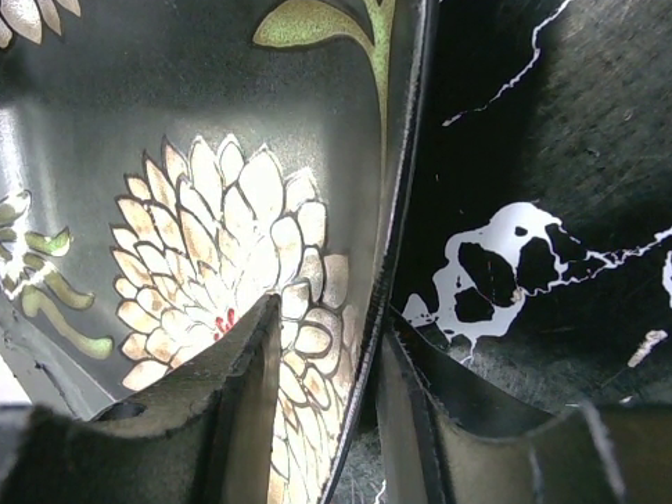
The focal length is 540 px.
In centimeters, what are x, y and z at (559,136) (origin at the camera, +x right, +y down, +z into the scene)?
(4.4, -2.3, 10.7)

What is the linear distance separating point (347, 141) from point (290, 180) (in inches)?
0.91

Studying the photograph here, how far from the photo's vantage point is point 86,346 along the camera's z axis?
0.785 feet

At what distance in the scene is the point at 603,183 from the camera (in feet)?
0.348

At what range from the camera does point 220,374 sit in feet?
0.297

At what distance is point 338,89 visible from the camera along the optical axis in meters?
0.127

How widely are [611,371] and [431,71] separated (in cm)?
7.7

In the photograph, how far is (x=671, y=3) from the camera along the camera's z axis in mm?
89

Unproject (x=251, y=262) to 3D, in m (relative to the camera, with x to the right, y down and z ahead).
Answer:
(-0.026, 0.003, 0.168)

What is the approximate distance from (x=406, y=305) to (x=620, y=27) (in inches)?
3.21

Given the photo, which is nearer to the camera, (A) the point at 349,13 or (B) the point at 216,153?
(A) the point at 349,13

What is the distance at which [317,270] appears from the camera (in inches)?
5.94

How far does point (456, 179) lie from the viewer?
124 millimetres

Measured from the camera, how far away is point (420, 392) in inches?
3.28

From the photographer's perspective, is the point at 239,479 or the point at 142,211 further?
the point at 142,211

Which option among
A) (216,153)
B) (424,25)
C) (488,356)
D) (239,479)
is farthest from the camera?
(216,153)

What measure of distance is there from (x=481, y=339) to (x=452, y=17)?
0.076 m

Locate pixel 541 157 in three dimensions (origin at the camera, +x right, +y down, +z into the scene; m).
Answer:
(0.042, -0.019, 0.111)

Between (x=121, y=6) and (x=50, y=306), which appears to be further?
(x=50, y=306)

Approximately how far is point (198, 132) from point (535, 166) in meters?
0.096

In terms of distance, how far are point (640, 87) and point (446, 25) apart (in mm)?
40

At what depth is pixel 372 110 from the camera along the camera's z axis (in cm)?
12.3

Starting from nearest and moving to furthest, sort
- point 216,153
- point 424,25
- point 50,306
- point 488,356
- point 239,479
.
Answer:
1. point 239,479
2. point 424,25
3. point 488,356
4. point 216,153
5. point 50,306
